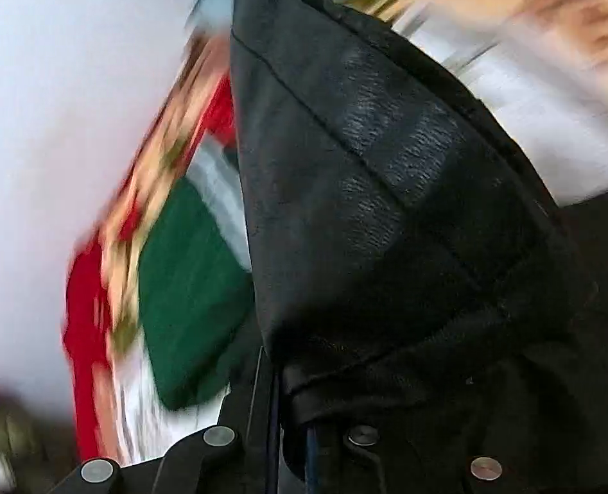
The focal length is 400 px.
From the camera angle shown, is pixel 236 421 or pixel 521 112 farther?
pixel 521 112

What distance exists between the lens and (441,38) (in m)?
0.317

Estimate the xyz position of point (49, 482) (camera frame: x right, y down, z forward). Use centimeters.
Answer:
(-115.4, 106.4, 126.6)

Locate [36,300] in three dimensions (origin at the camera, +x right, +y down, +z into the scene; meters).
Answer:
(-0.852, 0.168, 1.040)

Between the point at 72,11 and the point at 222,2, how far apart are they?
1.435 ft

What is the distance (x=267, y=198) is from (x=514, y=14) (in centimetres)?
32.1

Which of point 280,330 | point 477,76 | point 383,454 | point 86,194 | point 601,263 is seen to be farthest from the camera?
point 86,194

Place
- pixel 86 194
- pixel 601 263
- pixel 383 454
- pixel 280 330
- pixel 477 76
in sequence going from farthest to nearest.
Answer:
pixel 86 194 → pixel 477 76 → pixel 601 263 → pixel 280 330 → pixel 383 454

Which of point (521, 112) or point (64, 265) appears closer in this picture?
point (521, 112)

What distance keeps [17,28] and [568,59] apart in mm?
1064

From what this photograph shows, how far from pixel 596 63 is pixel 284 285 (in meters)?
0.284

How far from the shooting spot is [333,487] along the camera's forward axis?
0.217 feet

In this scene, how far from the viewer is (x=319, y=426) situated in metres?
0.085

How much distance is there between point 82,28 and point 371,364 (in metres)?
1.024

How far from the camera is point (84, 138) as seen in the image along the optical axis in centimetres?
89.2

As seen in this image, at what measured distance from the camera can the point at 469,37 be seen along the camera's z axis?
0.963ft

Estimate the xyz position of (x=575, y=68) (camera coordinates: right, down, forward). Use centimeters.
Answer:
(20.0, -13.2, 21.7)

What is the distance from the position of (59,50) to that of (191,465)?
1.034 metres

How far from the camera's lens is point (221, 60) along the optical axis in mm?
680

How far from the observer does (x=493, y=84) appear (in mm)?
264

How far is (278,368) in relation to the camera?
0.105 meters

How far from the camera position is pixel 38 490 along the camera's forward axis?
1186mm

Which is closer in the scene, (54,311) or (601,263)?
(601,263)
